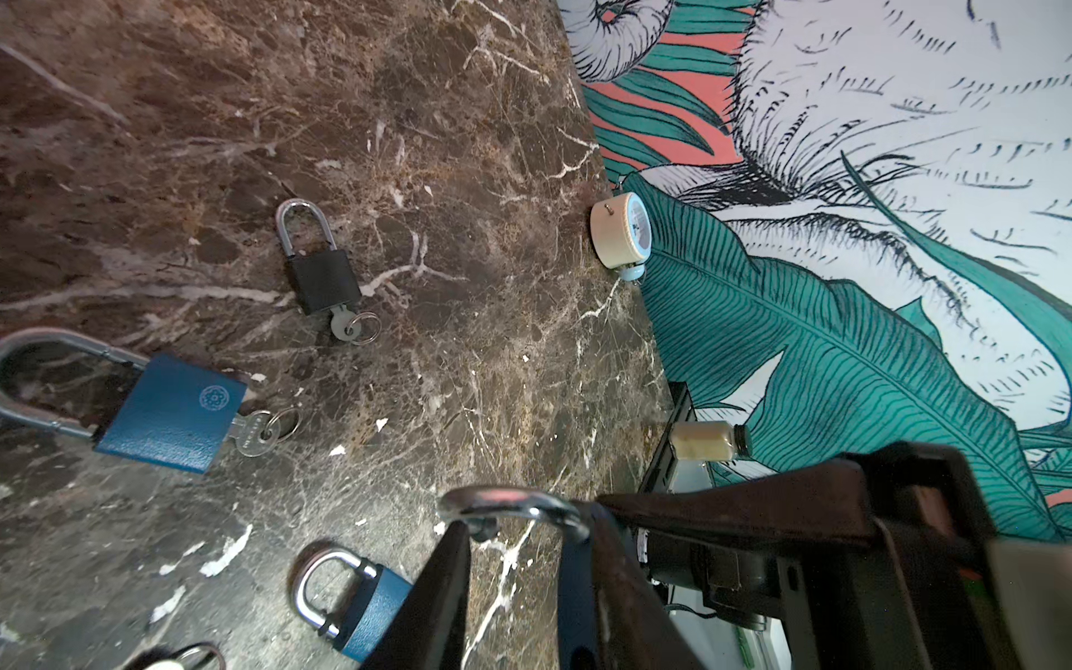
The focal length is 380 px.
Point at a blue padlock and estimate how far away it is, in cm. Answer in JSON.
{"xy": [173, 412], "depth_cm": 14.9}
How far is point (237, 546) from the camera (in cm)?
16.9
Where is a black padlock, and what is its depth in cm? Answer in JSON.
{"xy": [321, 281], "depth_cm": 20.6}
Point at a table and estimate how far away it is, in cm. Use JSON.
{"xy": [464, 146], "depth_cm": 32.9}
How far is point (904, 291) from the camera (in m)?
0.485
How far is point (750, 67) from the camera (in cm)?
49.7
